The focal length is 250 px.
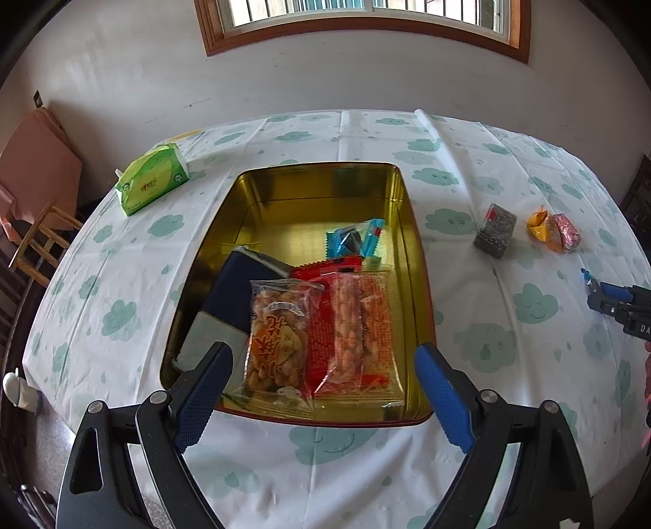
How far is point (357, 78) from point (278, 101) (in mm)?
392

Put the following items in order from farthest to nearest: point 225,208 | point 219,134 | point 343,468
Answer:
point 219,134, point 225,208, point 343,468

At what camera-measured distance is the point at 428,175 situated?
11.99 inches

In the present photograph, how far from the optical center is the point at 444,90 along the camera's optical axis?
0.821m

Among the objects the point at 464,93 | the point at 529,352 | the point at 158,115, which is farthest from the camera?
the point at 158,115

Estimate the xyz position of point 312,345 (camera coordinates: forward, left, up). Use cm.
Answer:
(16.3, 0.8, -4.6)

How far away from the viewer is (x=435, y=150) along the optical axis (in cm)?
34.7

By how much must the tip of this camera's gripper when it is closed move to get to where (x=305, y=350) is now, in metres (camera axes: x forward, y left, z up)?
(0.027, 0.012, -0.013)

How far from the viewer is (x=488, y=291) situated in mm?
198

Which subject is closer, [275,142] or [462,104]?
[275,142]

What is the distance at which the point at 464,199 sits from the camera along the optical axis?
272 mm

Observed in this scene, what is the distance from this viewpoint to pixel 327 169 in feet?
0.818

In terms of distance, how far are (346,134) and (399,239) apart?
0.863 ft

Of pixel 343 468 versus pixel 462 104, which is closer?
pixel 343 468

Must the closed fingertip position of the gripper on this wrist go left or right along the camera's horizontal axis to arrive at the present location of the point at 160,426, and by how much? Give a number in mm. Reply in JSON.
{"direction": "left", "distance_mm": 48}

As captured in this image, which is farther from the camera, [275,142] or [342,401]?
[275,142]

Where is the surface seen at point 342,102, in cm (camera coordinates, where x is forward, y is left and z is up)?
(96.5, -8.5, 81.1)

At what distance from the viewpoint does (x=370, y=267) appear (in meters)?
0.206

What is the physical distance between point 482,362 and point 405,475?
10.5 cm

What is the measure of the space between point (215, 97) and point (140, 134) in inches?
24.95

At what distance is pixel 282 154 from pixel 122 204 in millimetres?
292

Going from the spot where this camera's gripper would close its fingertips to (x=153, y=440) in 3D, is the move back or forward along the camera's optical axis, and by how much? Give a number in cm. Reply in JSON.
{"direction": "back", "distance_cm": 8.4}

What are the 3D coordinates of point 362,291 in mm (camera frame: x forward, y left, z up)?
(174, -27, -10)

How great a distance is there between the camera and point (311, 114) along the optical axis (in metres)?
0.480

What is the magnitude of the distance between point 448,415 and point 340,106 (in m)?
1.246

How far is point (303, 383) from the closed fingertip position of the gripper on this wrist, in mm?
42

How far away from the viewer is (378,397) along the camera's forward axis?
0.143m
